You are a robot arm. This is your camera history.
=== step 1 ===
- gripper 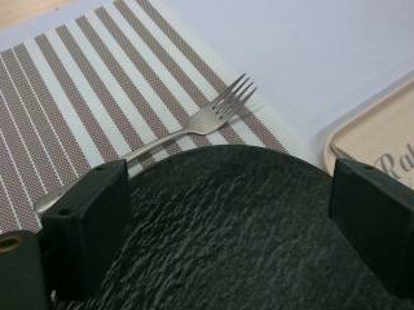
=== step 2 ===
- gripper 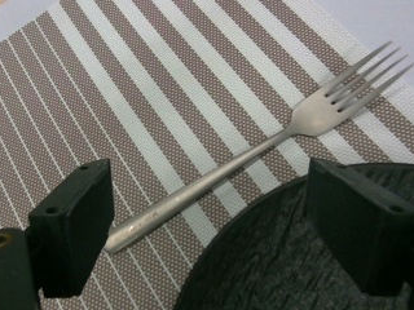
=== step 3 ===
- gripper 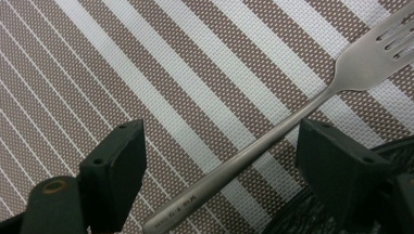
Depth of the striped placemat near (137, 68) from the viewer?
14.0 centimetres

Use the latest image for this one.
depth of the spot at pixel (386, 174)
6.4 centimetres

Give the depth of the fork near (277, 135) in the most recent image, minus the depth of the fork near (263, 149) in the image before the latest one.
-4.5 centimetres

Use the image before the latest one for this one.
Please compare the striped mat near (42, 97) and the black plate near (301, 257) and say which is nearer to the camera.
the black plate

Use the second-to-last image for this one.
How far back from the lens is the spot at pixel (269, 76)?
18.4 centimetres

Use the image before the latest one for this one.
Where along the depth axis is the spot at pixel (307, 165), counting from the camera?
16.8 centimetres

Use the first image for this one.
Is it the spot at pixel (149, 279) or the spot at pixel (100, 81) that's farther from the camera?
the spot at pixel (100, 81)

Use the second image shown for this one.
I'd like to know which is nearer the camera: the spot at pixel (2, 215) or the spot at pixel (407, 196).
the spot at pixel (407, 196)

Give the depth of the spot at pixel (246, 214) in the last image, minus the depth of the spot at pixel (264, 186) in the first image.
-6.7 centimetres

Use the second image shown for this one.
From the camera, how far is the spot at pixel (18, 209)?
17.3 centimetres

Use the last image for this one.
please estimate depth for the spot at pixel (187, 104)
13.5 centimetres

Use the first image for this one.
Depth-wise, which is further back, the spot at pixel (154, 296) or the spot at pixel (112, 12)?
the spot at pixel (112, 12)

